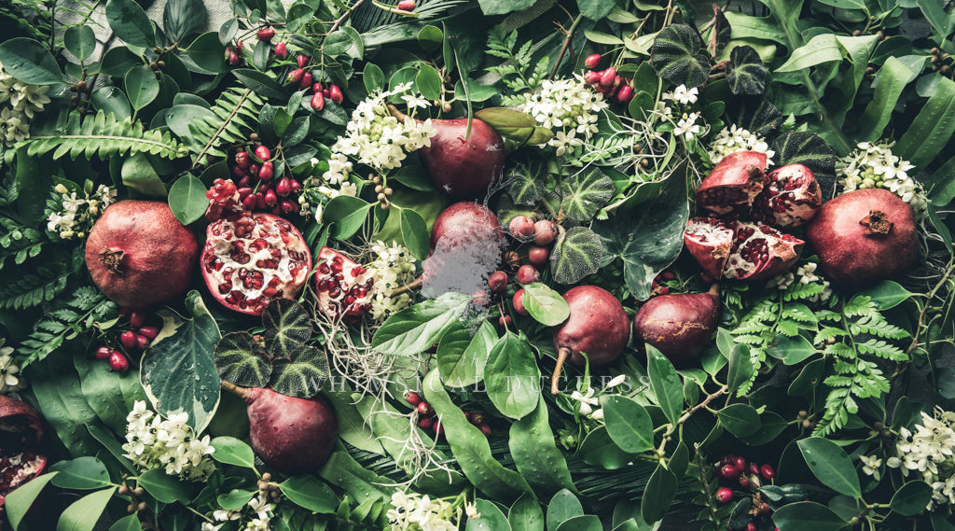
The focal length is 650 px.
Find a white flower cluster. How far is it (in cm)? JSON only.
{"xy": [379, 136], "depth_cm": 51.1}
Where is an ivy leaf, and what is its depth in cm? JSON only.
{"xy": [647, 235], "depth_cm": 52.1}
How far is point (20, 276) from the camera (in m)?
0.527
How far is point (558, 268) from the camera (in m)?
0.513
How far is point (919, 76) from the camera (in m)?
0.540
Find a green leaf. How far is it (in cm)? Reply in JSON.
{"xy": [184, 361], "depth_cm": 52.8}
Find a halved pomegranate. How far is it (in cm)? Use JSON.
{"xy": [254, 260], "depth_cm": 51.3}
